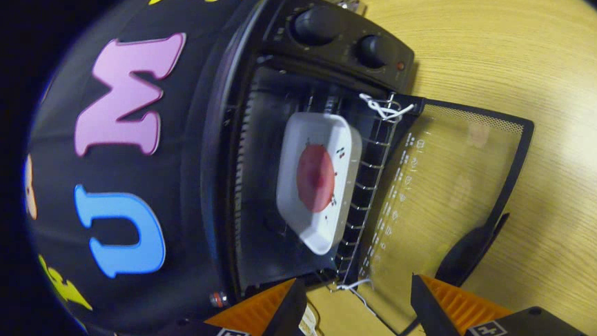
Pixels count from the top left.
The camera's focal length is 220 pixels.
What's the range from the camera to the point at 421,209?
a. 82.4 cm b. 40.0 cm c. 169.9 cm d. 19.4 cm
d.
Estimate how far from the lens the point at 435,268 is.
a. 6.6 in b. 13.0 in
a.
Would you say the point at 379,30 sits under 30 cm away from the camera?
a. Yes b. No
a.
